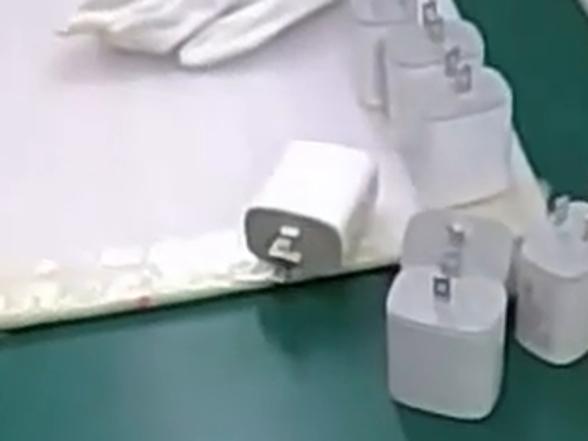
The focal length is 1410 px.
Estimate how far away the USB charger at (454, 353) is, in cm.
51.7
